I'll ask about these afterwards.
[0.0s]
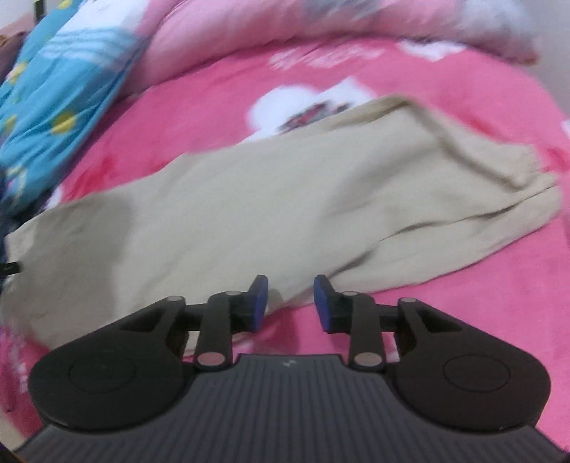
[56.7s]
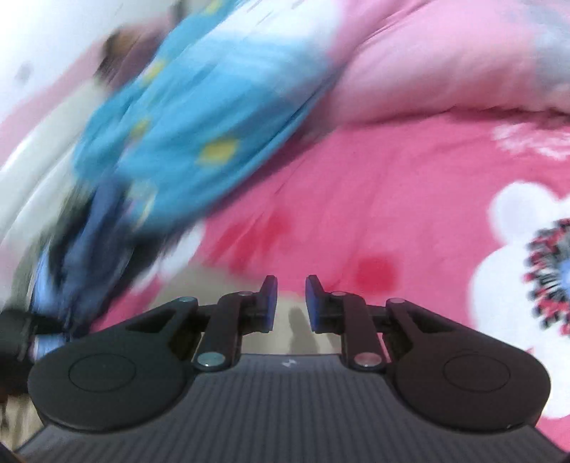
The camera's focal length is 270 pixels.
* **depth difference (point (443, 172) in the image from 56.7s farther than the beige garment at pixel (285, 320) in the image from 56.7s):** 0.040 m
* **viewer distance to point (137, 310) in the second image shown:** 0.338 m
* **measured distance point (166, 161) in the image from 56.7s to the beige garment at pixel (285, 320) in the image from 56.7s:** 0.311 m
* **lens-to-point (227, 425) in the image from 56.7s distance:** 0.035 m
